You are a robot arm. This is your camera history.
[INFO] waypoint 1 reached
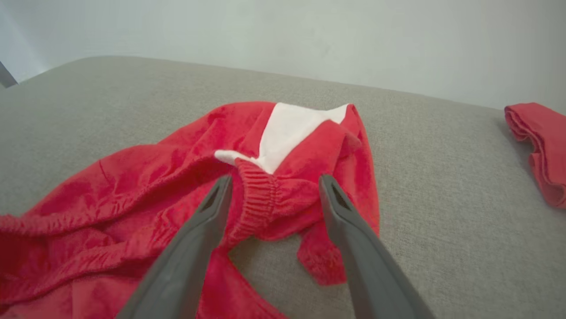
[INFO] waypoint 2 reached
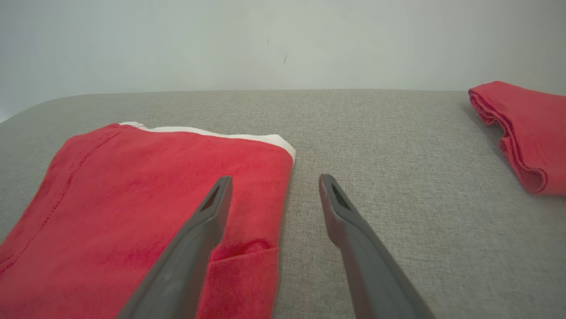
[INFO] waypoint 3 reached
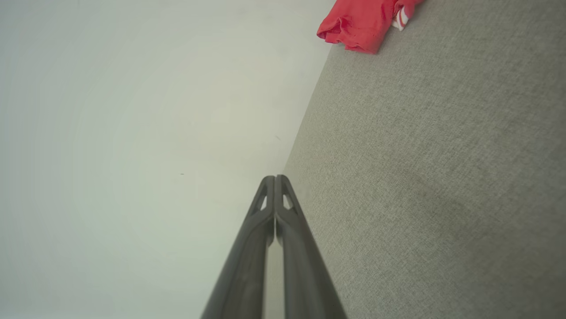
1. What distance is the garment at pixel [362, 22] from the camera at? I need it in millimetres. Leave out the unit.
238
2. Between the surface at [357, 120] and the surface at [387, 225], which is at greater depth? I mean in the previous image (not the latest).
surface at [357, 120]
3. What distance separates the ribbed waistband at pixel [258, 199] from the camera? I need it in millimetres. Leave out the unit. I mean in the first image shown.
116
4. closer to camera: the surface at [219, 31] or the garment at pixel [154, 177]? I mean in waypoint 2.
garment at pixel [154, 177]
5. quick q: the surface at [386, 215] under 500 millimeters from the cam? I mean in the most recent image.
Yes.
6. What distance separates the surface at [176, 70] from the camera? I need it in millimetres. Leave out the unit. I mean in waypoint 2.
512
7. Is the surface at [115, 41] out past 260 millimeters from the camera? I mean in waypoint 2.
Yes.
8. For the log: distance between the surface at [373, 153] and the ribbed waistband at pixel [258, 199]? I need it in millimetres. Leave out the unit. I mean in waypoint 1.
142
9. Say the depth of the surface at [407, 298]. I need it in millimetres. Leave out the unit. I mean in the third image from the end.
56
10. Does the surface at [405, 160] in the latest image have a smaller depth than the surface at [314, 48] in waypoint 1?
Yes.
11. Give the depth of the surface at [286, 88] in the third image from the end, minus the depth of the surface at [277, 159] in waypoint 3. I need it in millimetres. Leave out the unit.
-327
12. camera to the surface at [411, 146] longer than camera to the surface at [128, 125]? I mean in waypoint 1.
No.
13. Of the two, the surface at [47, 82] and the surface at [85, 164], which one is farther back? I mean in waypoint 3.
surface at [85, 164]
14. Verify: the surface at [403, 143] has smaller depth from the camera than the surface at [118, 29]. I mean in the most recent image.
Yes.
